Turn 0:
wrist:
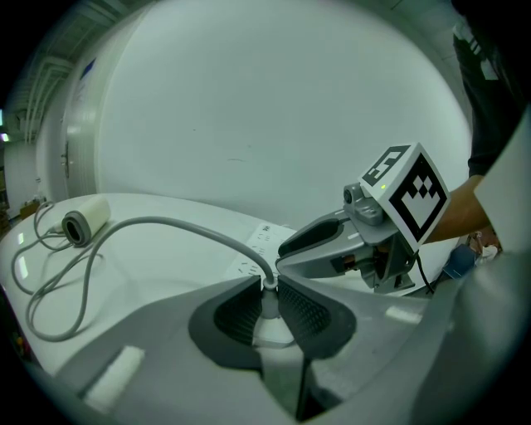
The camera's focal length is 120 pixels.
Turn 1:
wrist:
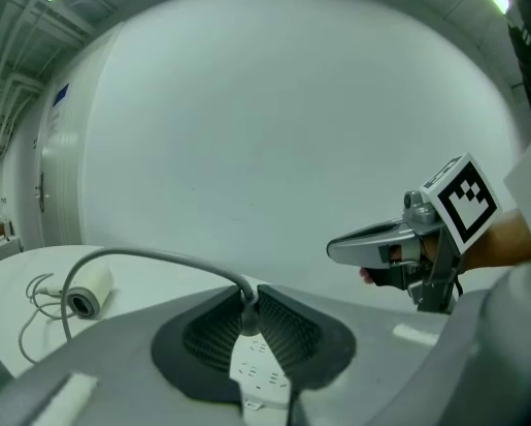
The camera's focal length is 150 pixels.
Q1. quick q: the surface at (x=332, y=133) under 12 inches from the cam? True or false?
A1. False

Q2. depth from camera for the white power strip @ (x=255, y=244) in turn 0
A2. Around 8 inches

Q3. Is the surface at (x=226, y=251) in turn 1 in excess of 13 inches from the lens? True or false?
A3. True

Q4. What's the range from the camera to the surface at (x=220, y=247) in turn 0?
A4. Around 9 inches

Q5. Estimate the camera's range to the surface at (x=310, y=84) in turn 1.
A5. Around 16 inches

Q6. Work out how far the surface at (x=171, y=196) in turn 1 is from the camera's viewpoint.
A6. Around 18 inches

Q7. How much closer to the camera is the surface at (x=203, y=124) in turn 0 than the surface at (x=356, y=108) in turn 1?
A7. 3 inches

